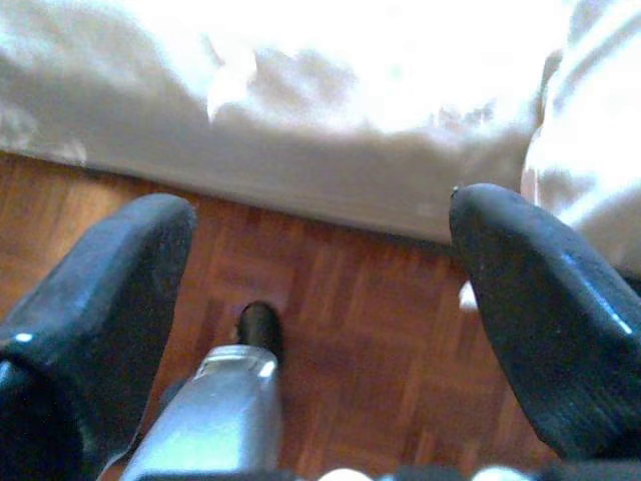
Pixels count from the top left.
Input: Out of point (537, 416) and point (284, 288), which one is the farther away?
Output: Point (284, 288).
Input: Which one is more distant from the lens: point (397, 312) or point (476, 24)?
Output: Point (397, 312).
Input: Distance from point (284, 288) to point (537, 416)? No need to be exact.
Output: 62 centimetres.
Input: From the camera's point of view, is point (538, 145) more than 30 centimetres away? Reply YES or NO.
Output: NO.
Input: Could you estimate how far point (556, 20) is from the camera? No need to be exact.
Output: 21 centimetres.
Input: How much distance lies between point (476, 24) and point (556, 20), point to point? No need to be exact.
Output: 4 centimetres.
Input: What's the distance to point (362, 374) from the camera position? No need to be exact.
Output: 68 centimetres.
